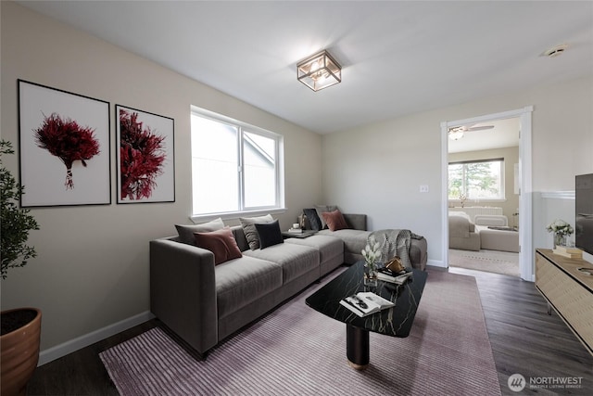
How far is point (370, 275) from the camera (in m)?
1.894
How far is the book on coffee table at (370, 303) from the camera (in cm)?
148.5
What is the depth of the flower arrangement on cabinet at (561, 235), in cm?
223.9
